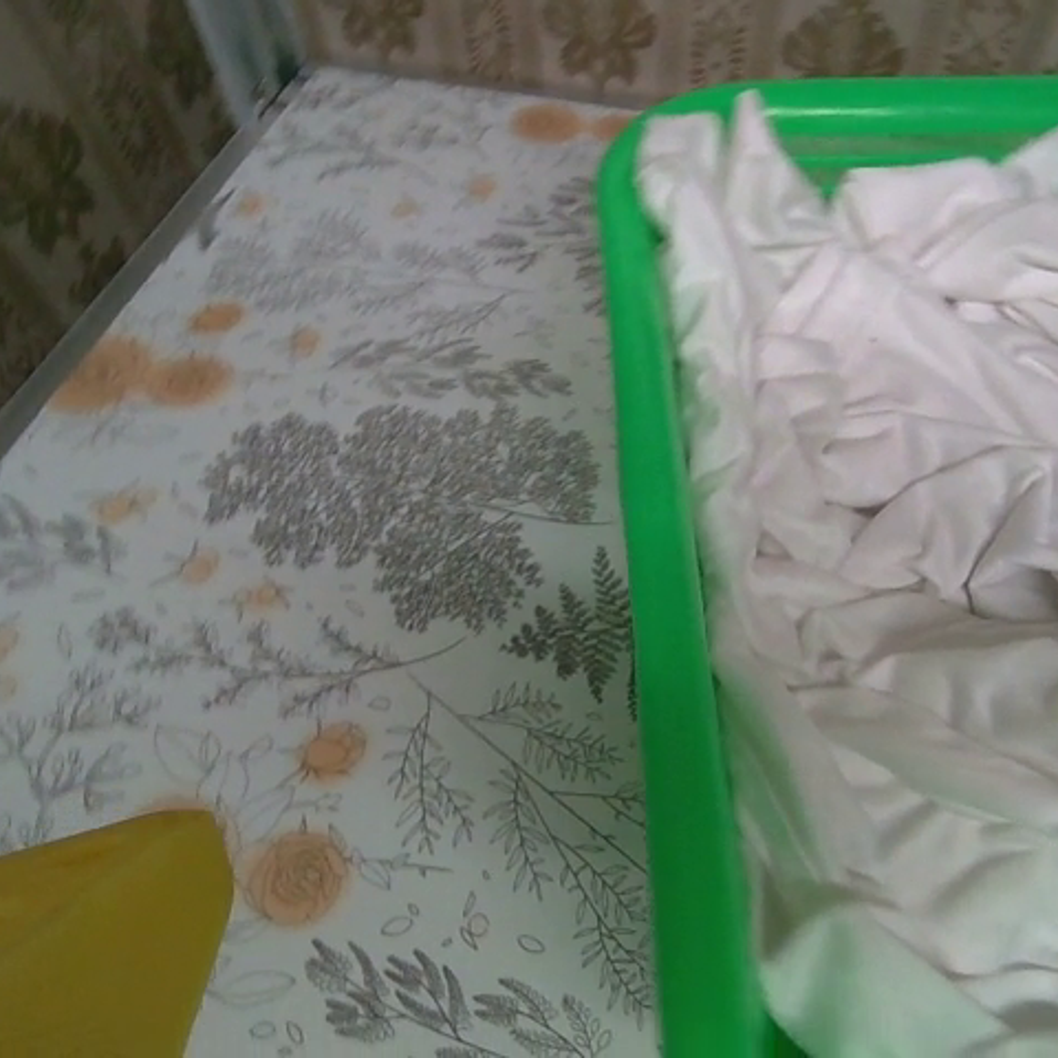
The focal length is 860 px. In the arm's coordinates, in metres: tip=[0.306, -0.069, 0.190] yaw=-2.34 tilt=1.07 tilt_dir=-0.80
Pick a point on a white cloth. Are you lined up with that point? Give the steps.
White cloth: pixel (1008, 408)
Spot straight below the gripper: (618, 1021)
Offset right in the image ≈ 0.135 m
Offset up in the image ≈ 0.183 m
Image right, in the arm's axes = (cos(yaw), sin(yaw)) = (cos(-2.34), sin(-2.34)) = (-0.696, -0.718)
Image up, in the arm's axes = (-sin(yaw), cos(yaw)) = (0.718, -0.696)
Move = offset right * image right + offset up * image up = 0.135 * (-0.696, -0.718) + 0.183 * (0.718, -0.696) = (0.037, -0.224) m
Goal = tip + move = (0.306, -0.069) + (0.037, -0.224) = (0.343, -0.293) m
Distance to move = sqrt(0.037^2 + (-0.224)^2) = 0.227 m
Lined up (within 0.02 m)? 0.227 >= 0.02, so no
